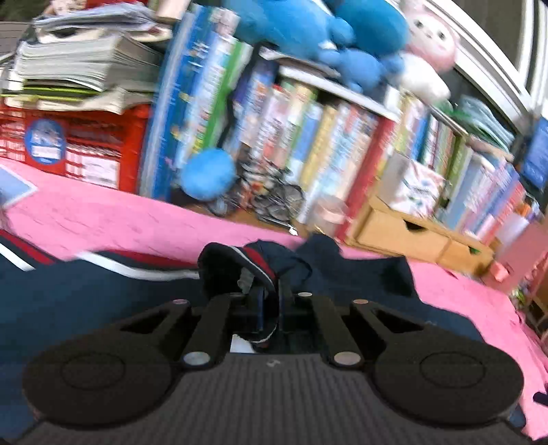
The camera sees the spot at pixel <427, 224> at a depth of 17in.
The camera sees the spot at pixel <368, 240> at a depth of 17in.
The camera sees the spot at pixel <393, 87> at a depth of 15in.
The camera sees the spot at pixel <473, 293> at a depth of 17in.
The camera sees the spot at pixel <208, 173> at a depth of 12in.
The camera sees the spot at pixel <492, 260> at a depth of 19in.
